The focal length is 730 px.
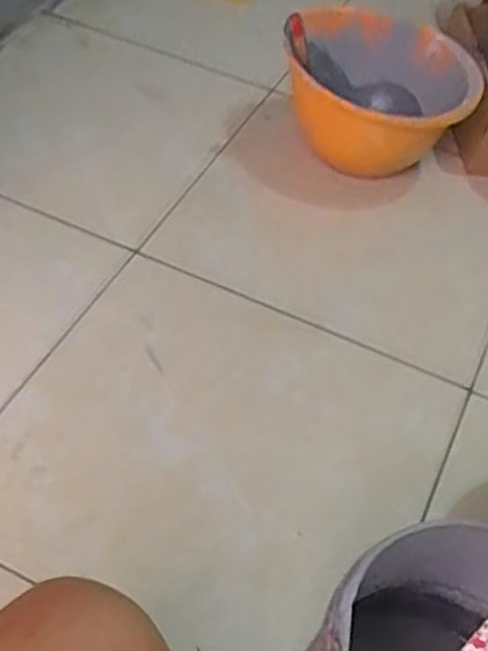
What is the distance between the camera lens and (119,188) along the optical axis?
1020 millimetres

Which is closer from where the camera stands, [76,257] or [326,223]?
[76,257]

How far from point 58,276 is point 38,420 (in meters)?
0.202

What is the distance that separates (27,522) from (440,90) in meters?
0.812

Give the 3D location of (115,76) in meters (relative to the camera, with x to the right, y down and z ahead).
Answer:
(-0.184, -0.342, 1.096)

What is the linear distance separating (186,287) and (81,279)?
12.2 cm

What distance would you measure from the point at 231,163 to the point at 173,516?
580mm

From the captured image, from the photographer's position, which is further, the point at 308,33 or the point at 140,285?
the point at 308,33

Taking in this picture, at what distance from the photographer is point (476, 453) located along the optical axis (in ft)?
2.446

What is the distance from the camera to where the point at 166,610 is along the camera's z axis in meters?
0.576

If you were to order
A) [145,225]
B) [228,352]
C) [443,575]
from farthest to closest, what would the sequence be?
[145,225]
[228,352]
[443,575]

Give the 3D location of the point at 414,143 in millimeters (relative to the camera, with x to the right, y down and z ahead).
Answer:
(213, -224, 1012)

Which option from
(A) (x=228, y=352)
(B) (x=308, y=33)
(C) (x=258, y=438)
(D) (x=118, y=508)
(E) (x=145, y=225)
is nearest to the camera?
(D) (x=118, y=508)

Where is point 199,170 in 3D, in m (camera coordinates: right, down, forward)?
(-0.064, -0.206, 1.053)

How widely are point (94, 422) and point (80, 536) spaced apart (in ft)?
0.417

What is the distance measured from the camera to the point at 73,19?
53.09 inches

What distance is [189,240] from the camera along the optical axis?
944 millimetres

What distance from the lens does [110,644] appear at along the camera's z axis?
36.7 centimetres

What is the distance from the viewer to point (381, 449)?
0.729 meters

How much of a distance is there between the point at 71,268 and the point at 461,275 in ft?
1.567

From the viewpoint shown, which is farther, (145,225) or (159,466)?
(145,225)

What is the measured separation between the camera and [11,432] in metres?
0.672

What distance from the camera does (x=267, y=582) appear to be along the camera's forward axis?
615mm
